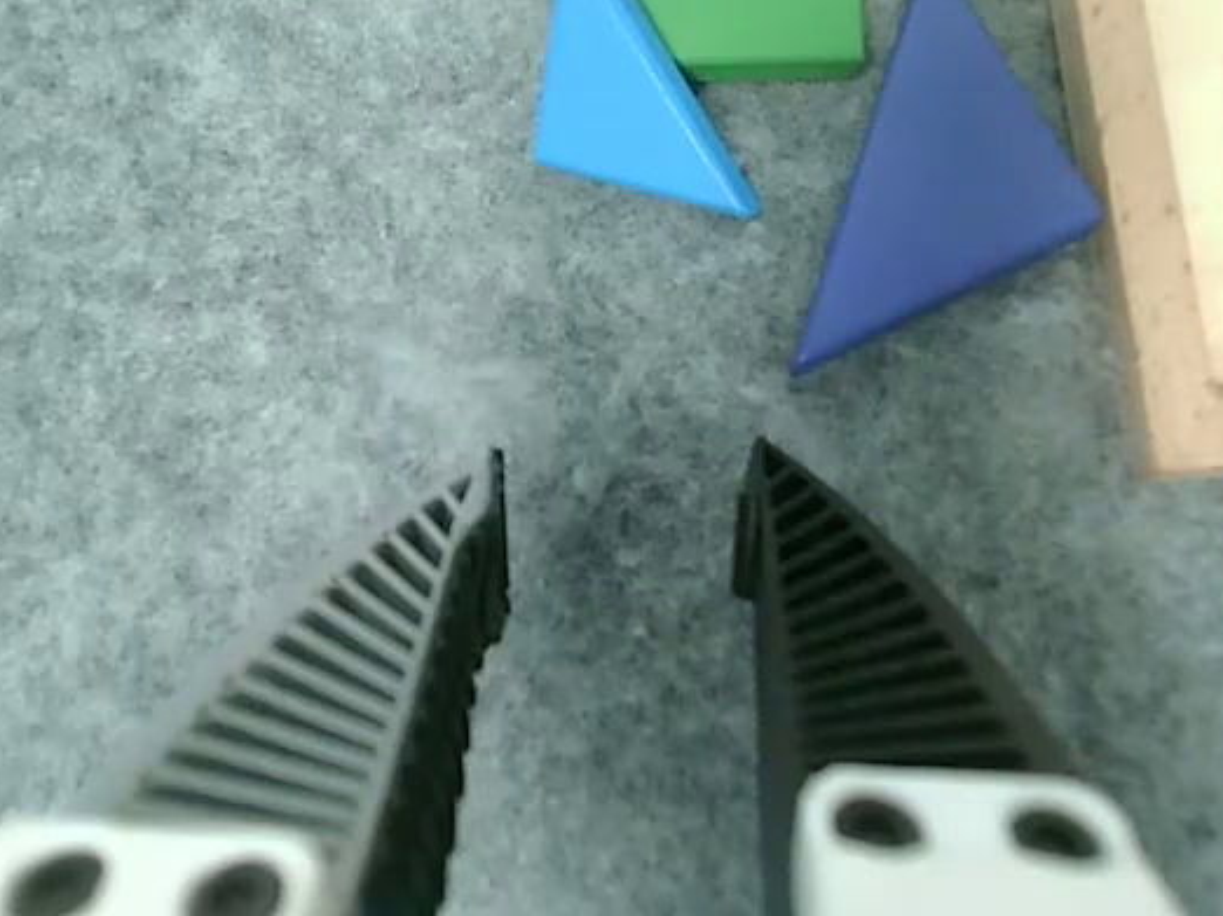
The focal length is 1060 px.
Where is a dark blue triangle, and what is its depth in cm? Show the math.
Location: (947, 179)
Endpoints: (857, 162), (1087, 236)
Span in the image = √((1087 - 857)² + (236 - 162)²) = 242 px
Actual span ≈ 3.3 cm
Distance = focal length · actual span / span in the image = 1060 · 3.3 / 242 = 14.5 cm
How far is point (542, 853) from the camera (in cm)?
14.0
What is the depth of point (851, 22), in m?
0.156
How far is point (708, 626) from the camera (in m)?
0.144
